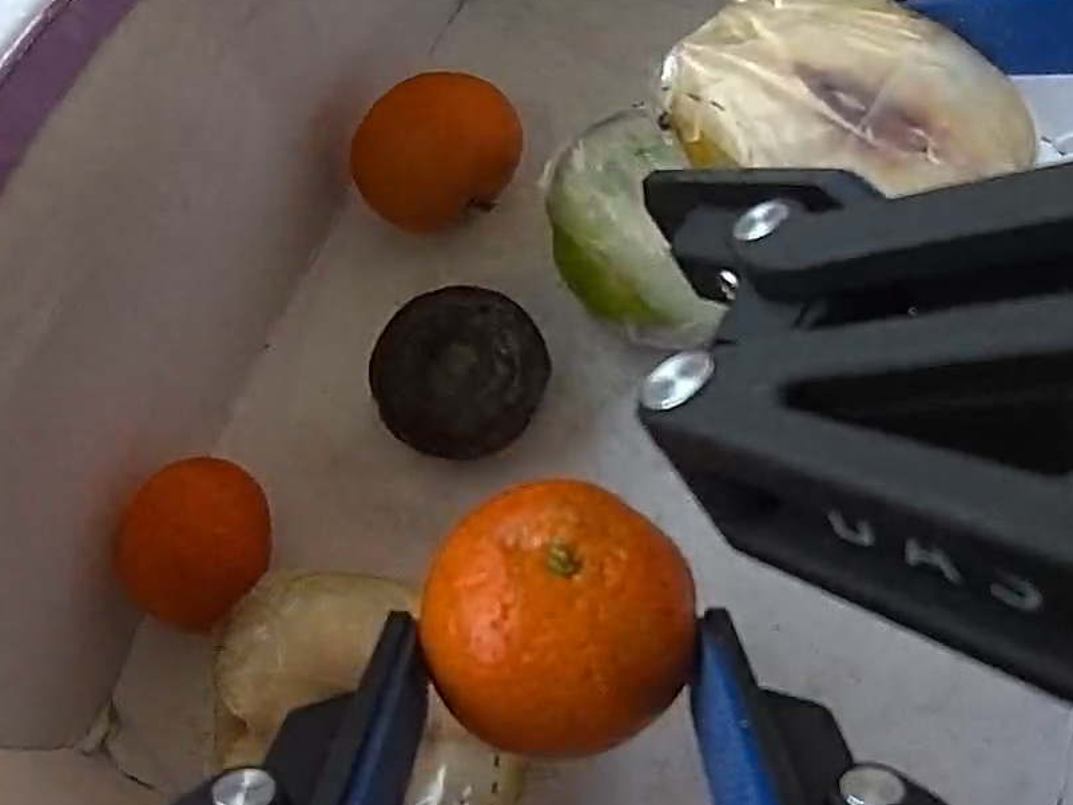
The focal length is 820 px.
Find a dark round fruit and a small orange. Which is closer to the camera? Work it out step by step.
Dark round fruit: at (457, 369), depth ≈ 17.9 cm
Small orange: at (553, 623), depth ≈ 10.2 cm
Depths: 10.2 < 17.9
Closer: small orange
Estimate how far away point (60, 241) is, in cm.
11.8
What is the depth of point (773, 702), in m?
0.093
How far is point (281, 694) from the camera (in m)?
0.139
